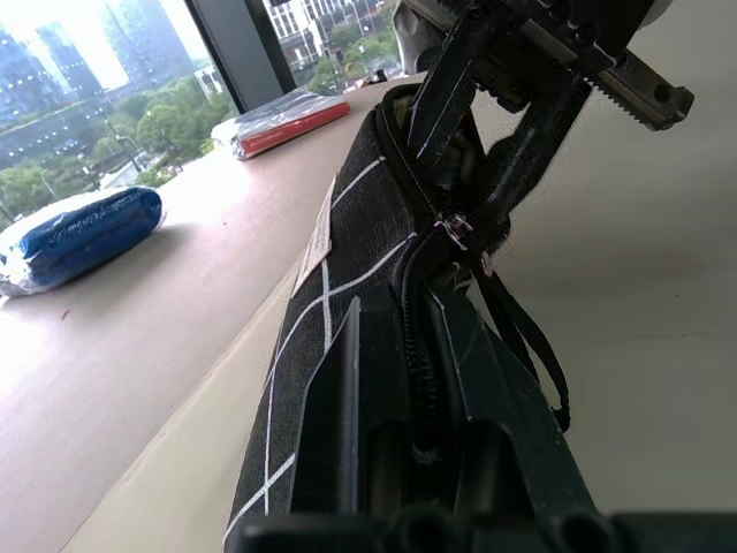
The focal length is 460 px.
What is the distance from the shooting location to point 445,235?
0.11 m

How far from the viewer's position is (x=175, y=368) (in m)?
0.26

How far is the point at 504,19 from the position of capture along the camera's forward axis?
0.412 feet

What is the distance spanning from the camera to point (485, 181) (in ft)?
0.47

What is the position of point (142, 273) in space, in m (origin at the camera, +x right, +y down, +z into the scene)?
(-0.198, -0.006, 0.401)

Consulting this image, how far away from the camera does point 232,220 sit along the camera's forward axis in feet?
1.42

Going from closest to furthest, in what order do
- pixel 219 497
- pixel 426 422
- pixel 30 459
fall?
pixel 426 422 < pixel 219 497 < pixel 30 459

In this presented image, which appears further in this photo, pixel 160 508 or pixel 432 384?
pixel 160 508

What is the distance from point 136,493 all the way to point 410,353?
0.18 meters

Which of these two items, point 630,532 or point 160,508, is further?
point 160,508

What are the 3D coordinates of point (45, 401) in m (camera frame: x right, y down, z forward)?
(-0.199, 0.076, 0.279)

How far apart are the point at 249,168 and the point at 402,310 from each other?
1.698 ft

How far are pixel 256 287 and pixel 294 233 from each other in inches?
2.64

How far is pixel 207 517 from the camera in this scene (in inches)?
6.76

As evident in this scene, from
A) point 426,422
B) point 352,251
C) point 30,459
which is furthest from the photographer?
point 30,459

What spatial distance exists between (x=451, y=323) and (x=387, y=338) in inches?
0.45

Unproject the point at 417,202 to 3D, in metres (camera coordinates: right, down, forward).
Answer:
(0.013, -0.020, 0.119)

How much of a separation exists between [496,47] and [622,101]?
4.2 centimetres

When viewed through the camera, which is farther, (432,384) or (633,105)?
(633,105)

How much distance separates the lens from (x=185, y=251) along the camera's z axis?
0.41 meters

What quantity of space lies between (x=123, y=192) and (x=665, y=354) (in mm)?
484

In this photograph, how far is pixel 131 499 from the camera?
193 millimetres

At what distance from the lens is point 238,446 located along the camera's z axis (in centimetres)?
19.5
